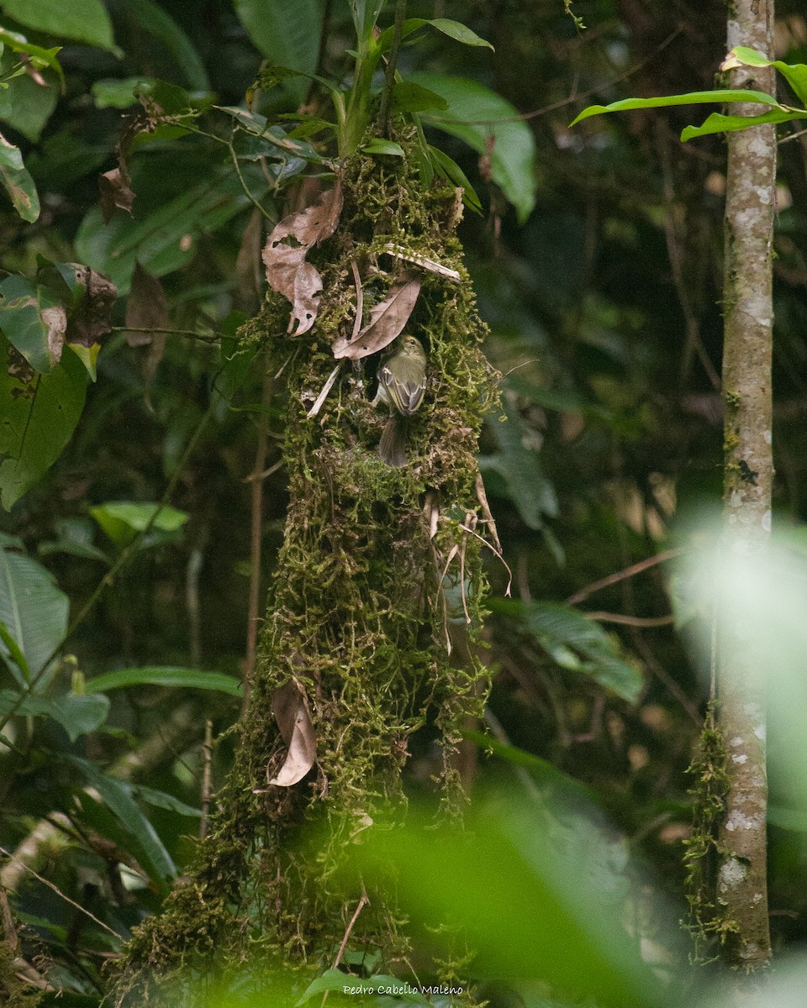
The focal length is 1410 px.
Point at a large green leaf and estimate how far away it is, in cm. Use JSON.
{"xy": [677, 100], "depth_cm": 99.8}
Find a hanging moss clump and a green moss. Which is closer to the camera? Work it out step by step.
Hanging moss clump: pixel (348, 608), depth: about 105.7 cm
Green moss: pixel (706, 846), depth: about 116.8 cm
Compare the depths: 105.7 < 116.8
Answer: hanging moss clump
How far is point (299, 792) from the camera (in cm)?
104.8
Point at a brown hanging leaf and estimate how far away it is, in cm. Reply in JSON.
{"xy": [294, 254], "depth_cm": 109.4}
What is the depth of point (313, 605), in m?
1.066
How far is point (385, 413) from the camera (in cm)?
108.9
